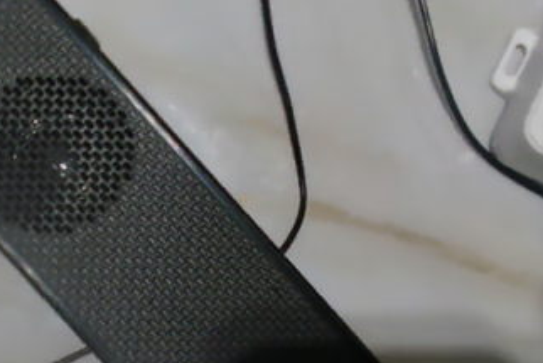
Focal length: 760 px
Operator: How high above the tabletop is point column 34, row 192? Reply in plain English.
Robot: It's 1.9 inches up.
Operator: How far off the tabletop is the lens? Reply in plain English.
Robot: The camera is at 10.6 inches.
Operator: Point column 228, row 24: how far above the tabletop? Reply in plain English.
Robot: It's 0.0 inches up.
